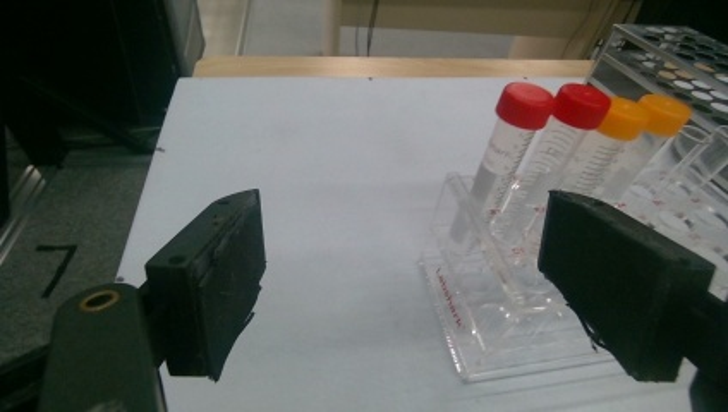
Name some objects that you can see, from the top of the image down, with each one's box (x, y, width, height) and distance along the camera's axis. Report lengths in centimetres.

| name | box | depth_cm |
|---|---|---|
| metal vial rack | [587, 24, 141, 106] | 34.9 |
| clear empty test tube | [450, 82, 103, 162] | 14.3 |
| clear empty test tube | [491, 84, 120, 161] | 14.6 |
| clear empty test tube | [598, 94, 94, 107] | 16.1 |
| clear empty test tube | [558, 96, 91, 100] | 15.5 |
| clear empty test tube | [642, 125, 86, 122] | 19.4 |
| clear empty test tube | [628, 125, 85, 84] | 34.8 |

